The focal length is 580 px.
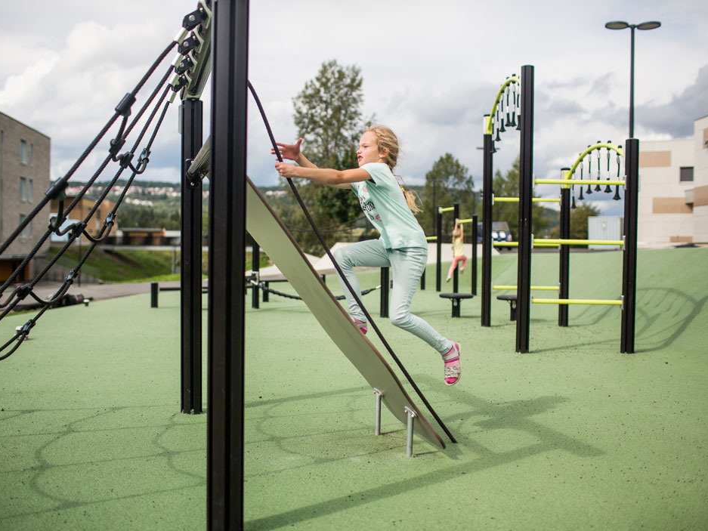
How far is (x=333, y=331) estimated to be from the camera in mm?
2823

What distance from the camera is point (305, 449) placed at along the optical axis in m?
3.23

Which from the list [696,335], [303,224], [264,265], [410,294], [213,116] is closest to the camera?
[213,116]

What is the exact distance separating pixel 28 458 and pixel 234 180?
2022 millimetres

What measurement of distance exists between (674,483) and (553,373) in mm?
2543

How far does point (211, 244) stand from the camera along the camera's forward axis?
85.0 inches

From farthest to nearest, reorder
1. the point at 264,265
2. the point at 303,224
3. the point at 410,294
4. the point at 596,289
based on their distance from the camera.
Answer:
the point at 264,265 → the point at 303,224 → the point at 596,289 → the point at 410,294

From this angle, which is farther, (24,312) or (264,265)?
(264,265)

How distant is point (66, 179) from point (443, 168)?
5492 cm

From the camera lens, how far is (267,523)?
2.34m

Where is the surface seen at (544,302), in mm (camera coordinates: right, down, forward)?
(2171, 422, 6593)

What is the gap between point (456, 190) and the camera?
184 feet

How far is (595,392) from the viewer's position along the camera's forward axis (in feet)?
14.9

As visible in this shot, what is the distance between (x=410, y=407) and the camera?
315 cm

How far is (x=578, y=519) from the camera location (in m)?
2.38

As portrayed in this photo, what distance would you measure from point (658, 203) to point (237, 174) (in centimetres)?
5089

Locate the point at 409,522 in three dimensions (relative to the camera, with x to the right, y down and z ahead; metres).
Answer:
(0.22, 1.04, 2.33)

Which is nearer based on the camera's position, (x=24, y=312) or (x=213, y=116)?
(x=213, y=116)

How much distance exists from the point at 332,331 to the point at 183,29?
5.65ft

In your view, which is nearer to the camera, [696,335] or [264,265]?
[696,335]

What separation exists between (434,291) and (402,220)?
12.1 meters

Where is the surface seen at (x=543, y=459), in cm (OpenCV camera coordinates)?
(101, 103, 307)

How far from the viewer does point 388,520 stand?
92.3 inches
